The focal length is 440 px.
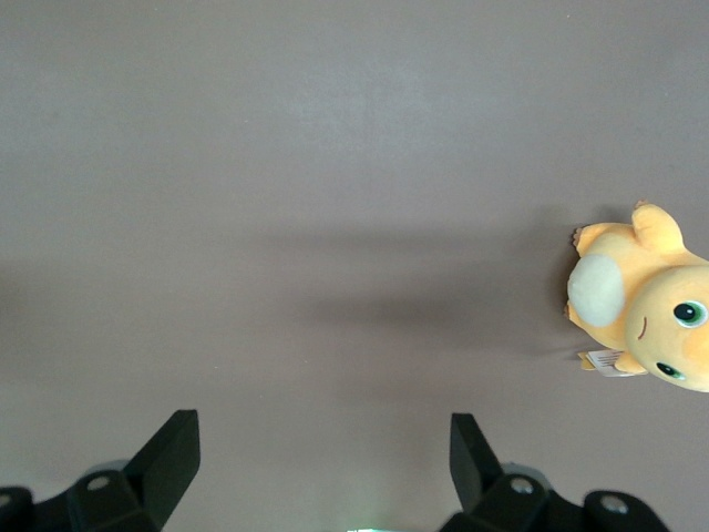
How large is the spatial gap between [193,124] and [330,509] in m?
0.588

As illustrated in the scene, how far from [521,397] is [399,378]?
6.86 inches

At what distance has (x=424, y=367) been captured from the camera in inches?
24.35

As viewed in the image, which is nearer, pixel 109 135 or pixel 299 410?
pixel 109 135

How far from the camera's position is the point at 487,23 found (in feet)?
1.636

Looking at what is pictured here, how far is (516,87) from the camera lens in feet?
1.688

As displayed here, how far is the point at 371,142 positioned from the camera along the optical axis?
535mm

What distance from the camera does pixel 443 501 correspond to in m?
0.737

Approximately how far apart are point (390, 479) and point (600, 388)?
0.332 metres

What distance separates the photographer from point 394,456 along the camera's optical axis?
0.656 metres

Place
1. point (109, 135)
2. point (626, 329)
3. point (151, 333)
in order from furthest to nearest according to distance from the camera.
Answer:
point (151, 333), point (109, 135), point (626, 329)

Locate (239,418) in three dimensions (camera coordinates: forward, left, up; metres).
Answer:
(0.643, 0.177, -0.227)

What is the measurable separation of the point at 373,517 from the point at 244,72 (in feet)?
2.205

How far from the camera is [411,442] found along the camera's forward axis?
65.0 centimetres

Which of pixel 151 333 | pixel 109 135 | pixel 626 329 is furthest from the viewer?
pixel 151 333

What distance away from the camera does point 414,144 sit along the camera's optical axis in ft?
1.754

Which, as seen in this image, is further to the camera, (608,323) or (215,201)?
(215,201)

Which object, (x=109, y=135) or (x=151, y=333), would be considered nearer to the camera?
(x=109, y=135)

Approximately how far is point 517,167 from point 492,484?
0.492 meters

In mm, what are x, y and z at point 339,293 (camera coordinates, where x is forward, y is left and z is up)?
(591, 29, -41)

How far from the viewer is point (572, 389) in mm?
619

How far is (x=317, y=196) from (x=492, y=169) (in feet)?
0.718

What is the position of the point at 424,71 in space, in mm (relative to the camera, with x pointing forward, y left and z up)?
(512, -74, 222)
